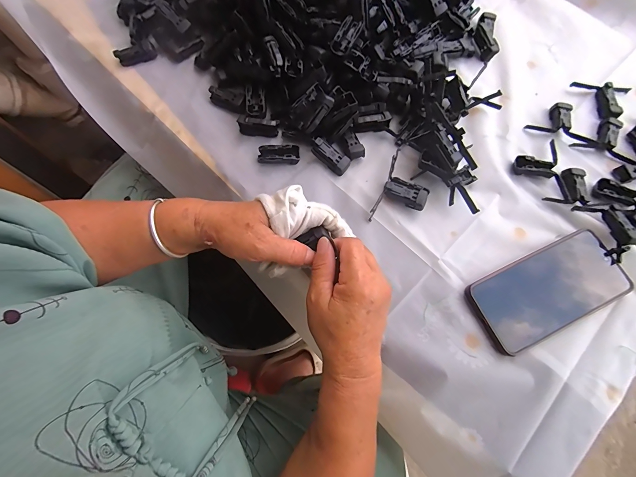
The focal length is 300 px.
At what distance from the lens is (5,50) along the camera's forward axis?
55.0 cm

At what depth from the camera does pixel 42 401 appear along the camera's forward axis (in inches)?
6.80

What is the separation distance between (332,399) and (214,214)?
18.9 centimetres

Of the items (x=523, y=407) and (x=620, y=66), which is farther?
(x=620, y=66)

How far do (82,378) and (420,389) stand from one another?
27.3 cm

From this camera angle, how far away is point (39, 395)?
0.173 m

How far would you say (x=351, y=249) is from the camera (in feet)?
0.840

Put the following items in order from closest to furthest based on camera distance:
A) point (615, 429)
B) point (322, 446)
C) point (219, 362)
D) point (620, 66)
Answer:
point (322, 446) → point (219, 362) → point (620, 66) → point (615, 429)

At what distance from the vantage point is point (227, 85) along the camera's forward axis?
0.374m

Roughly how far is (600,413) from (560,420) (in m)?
0.042

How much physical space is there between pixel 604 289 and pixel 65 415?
473mm

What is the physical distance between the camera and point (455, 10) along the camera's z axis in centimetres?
40.8

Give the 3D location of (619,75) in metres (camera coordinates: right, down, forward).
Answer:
(0.415, -0.225, 0.415)

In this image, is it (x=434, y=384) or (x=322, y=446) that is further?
(x=434, y=384)

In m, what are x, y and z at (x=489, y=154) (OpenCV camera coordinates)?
(0.209, -0.102, 0.367)

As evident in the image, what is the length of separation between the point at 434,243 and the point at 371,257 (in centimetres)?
10.4

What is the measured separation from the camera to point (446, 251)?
32.9 centimetres

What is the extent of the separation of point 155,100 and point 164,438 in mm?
364

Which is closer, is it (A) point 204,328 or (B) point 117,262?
(B) point 117,262

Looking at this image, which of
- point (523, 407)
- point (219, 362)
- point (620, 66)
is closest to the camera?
point (523, 407)

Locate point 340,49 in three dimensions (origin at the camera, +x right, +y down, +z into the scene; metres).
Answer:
(0.025, -0.216, 0.344)

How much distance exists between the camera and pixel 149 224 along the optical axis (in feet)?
0.904

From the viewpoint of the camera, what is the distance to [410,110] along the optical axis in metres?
0.386
